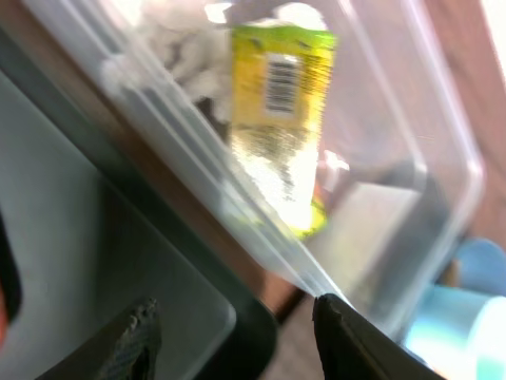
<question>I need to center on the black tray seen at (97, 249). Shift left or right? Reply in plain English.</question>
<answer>Left.</answer>
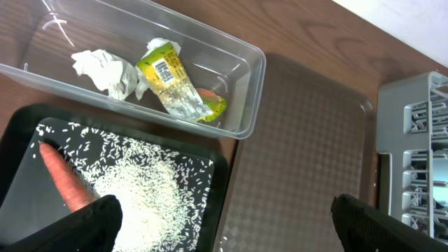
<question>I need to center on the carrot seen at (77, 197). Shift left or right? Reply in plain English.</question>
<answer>Left.</answer>
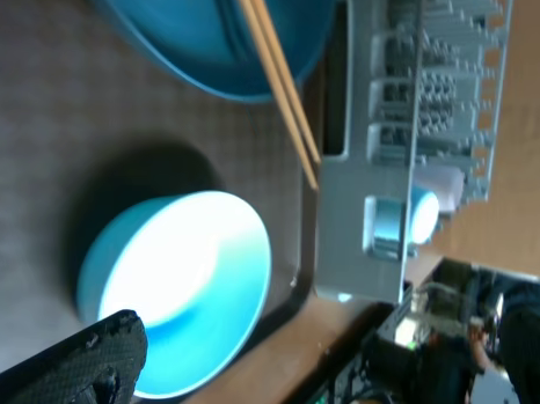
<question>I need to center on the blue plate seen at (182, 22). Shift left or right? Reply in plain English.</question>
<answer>Left.</answer>
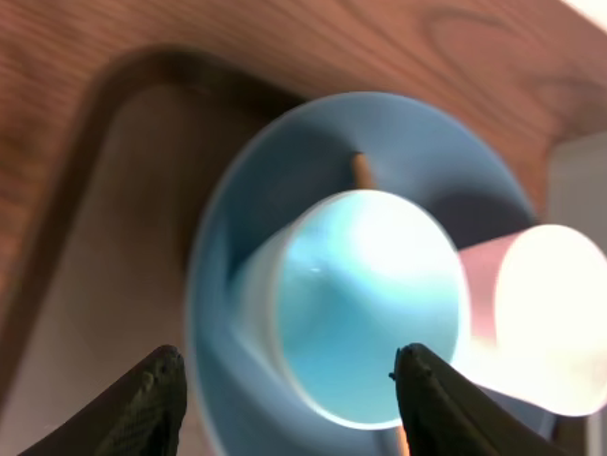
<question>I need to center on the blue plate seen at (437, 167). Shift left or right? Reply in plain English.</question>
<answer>Right.</answer>
